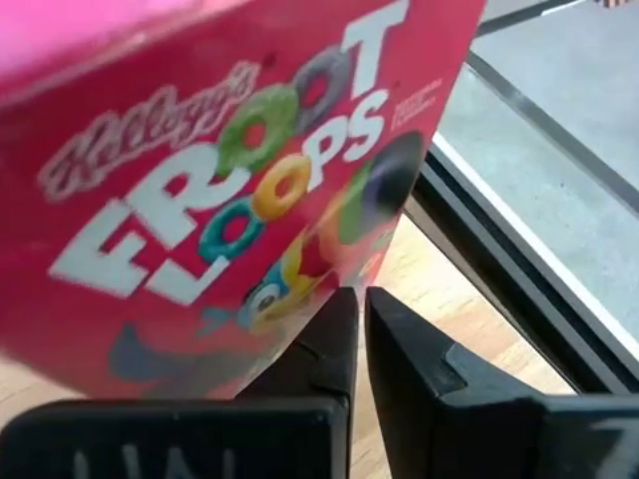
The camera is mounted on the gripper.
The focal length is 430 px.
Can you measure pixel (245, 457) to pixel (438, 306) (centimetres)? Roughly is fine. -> 12 centimetres
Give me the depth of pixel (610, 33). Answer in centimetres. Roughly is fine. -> 170 centimetres
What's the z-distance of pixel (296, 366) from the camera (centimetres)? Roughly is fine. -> 7 centimetres
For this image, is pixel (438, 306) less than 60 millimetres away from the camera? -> no
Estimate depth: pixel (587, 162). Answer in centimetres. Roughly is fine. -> 134 centimetres
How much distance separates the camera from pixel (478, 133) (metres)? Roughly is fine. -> 1.39 metres
